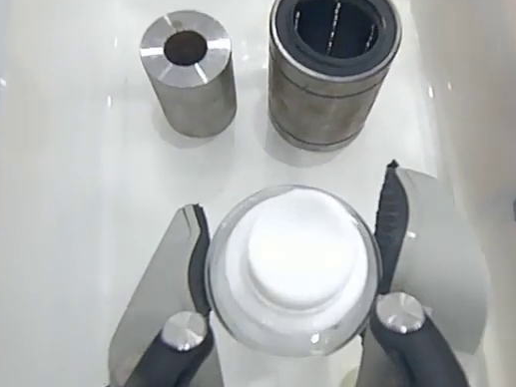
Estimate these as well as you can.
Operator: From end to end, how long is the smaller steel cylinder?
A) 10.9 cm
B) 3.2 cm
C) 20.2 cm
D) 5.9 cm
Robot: D)
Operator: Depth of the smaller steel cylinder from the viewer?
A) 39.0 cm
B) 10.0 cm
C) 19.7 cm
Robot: C)
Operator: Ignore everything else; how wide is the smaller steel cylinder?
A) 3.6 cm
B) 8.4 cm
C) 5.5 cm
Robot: A)
